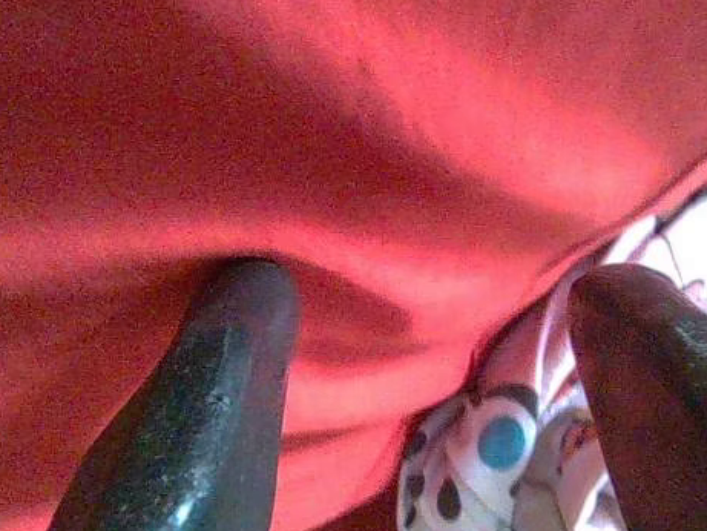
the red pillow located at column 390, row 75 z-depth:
79 mm
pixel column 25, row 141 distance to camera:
72 mm
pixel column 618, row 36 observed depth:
93 mm
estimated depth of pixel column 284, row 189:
91 mm
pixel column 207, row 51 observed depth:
69 mm
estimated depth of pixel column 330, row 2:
69 mm
